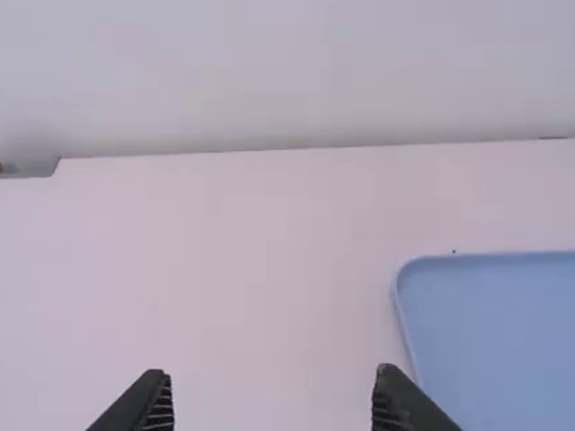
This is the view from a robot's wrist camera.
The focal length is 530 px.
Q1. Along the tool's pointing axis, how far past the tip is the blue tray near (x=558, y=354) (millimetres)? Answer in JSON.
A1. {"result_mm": 212}

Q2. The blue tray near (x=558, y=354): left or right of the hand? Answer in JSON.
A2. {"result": "right"}

